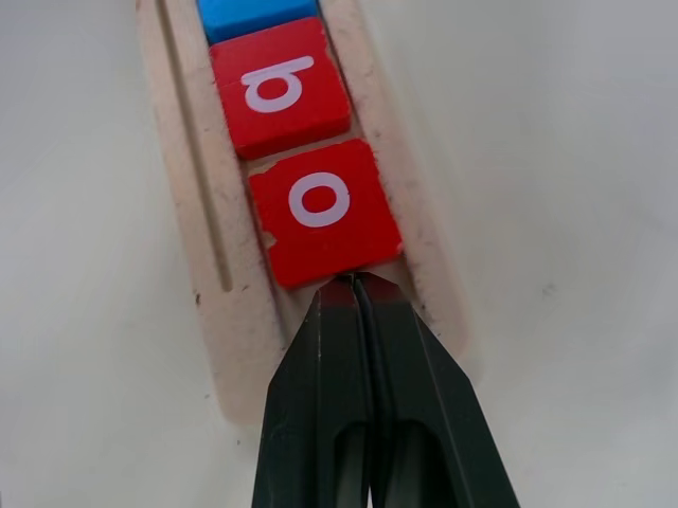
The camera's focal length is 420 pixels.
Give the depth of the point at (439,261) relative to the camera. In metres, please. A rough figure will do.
0.10 meters
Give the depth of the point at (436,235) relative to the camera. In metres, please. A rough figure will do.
0.10 meters
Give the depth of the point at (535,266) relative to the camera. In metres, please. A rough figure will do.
0.11 meters
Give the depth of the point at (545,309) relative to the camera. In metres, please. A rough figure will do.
0.11 meters
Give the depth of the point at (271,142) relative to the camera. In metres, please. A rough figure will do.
0.11 meters
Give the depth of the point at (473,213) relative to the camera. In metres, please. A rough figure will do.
0.11 meters
